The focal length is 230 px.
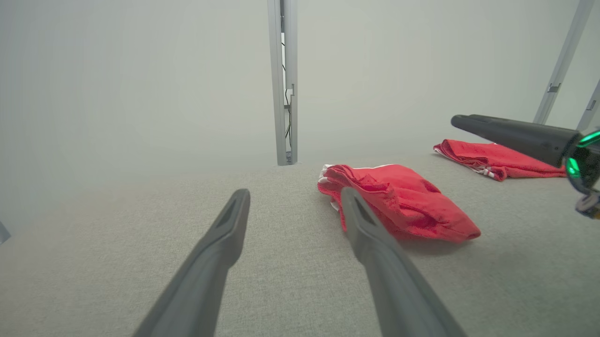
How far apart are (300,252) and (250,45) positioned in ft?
1.908

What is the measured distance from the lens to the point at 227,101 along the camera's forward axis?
66.4 centimetres

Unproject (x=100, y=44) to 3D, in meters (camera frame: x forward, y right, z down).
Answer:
(0.540, -0.492, -0.330)

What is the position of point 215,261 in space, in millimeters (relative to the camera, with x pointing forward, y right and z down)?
(67, -25, 24)

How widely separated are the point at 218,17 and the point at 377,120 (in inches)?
21.87

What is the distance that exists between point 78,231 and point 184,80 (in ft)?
1.525

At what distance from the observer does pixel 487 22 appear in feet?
2.236

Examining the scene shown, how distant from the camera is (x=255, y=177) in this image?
43.7cm

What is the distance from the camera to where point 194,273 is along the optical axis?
0.061 meters

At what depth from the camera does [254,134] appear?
72.3cm

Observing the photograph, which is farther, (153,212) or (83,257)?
(153,212)

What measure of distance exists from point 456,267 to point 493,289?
35mm

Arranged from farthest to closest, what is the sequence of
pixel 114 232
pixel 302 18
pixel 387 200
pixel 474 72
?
pixel 474 72, pixel 302 18, pixel 114 232, pixel 387 200

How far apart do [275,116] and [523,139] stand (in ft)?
1.999

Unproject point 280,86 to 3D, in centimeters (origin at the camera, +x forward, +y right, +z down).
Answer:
(67.6, -5.8, -27.1)

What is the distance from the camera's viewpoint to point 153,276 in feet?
0.755

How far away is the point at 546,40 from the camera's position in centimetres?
73.1

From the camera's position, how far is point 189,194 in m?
0.378

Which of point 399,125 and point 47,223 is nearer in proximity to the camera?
point 47,223

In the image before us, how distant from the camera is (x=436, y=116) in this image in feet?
2.645

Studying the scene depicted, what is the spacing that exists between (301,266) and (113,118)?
69.5cm

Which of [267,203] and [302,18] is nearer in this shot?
[267,203]

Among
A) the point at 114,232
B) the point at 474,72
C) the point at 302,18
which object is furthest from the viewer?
the point at 474,72
